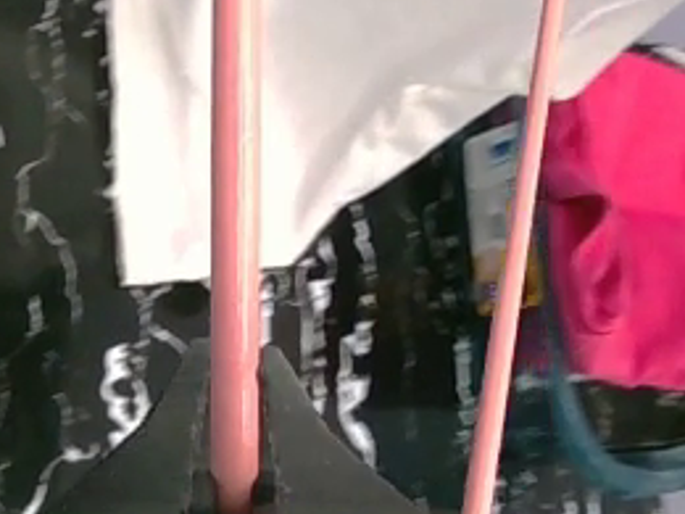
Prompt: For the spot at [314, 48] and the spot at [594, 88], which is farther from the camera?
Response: spot at [594, 88]

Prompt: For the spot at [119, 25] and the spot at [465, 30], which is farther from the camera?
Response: spot at [119, 25]

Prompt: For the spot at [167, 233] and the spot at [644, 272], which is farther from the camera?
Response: spot at [644, 272]

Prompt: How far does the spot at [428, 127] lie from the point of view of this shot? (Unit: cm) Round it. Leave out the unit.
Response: 49

